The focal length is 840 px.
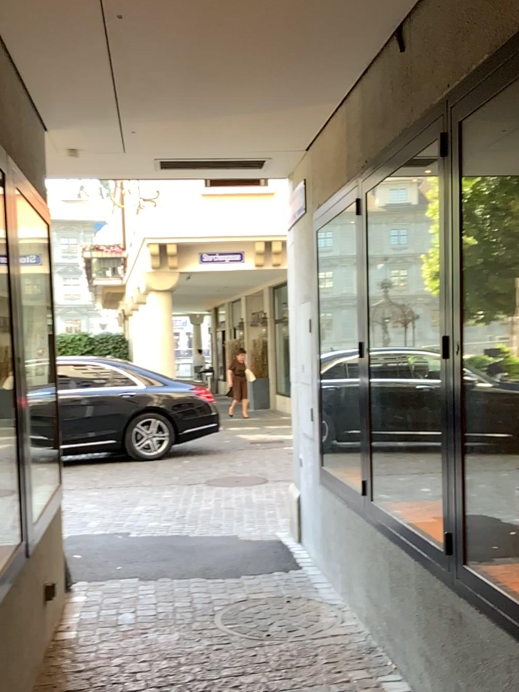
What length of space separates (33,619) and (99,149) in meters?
2.84

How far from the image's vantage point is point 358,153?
388 centimetres

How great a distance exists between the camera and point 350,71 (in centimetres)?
370

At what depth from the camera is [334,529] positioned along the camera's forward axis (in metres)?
4.40

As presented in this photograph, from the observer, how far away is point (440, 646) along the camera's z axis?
9.65 ft

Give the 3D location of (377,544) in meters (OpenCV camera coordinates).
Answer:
(0.53, 0.90, 3.72)

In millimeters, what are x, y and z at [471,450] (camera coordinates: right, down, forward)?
(717, 356, 2820)

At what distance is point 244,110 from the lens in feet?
14.0

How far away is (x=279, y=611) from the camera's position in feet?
14.1

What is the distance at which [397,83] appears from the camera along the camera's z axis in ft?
11.0

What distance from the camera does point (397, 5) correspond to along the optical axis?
3.05 m

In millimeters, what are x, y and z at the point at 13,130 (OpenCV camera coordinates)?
(-998, -872, 3456)

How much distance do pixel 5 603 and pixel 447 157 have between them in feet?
7.20

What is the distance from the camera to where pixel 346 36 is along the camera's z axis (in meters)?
3.31
